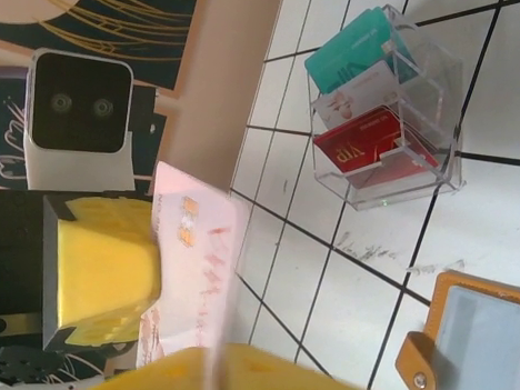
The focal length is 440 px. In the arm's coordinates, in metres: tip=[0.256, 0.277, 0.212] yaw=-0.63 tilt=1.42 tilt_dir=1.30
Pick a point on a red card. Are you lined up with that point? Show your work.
Red card: pixel (369, 146)
Going straight down, the gripper lands: right of the picture
Offset right in the picture ~ -0.067 m
Offset up in the picture ~ 0.206 m
Picture right, in the arm's axes = (cos(yaw), sin(yaw)) = (cos(-0.63), sin(-0.63)) = (0.808, -0.589)
Picture up, in the arm's axes = (-sin(yaw), cos(yaw)) = (0.589, 0.808)
Move = offset right * picture right + offset up * picture up = -0.067 * (0.808, -0.589) + 0.206 * (0.589, 0.808) = (0.067, 0.206) m
New position = tip + move = (0.256, 0.277) + (0.067, 0.206) = (0.323, 0.483) m
Length of the move = sqrt(0.067**2 + 0.206**2) = 0.217 m
Lined up (within 0.02 m)? 0.217 >= 0.02, so no
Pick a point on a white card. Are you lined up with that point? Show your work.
White card: pixel (352, 103)
Going straight down, the gripper lands: right of the picture
Offset right in the picture ~ -0.059 m
Offset up in the picture ~ 0.242 m
Picture right, in the arm's axes = (cos(yaw), sin(yaw)) = (cos(-0.63), sin(-0.63)) = (0.808, -0.589)
Picture up, in the arm's axes = (-sin(yaw), cos(yaw)) = (0.589, 0.808)
Move = offset right * picture right + offset up * picture up = -0.059 * (0.808, -0.589) + 0.242 * (0.589, 0.808) = (0.095, 0.230) m
New position = tip + move = (0.256, 0.277) + (0.095, 0.230) = (0.351, 0.507) m
Length of the move = sqrt(0.095**2 + 0.230**2) = 0.249 m
Lined up (within 0.02 m)? 0.249 >= 0.02, so no
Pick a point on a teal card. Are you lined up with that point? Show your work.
Teal card: pixel (352, 46)
Going straight down, the gripper lands: right of the picture
Offset right in the picture ~ -0.029 m
Offset up in the picture ~ 0.267 m
Picture right, in the arm's axes = (cos(yaw), sin(yaw)) = (cos(-0.63), sin(-0.63)) = (0.808, -0.589)
Picture up, in the arm's axes = (-sin(yaw), cos(yaw)) = (0.589, 0.808)
Move = offset right * picture right + offset up * picture up = -0.029 * (0.808, -0.589) + 0.267 * (0.589, 0.808) = (0.134, 0.233) m
New position = tip + move = (0.256, 0.277) + (0.134, 0.233) = (0.390, 0.510) m
Length of the move = sqrt(0.134**2 + 0.233**2) = 0.269 m
Lined up (within 0.02 m)? 0.269 >= 0.02, so no
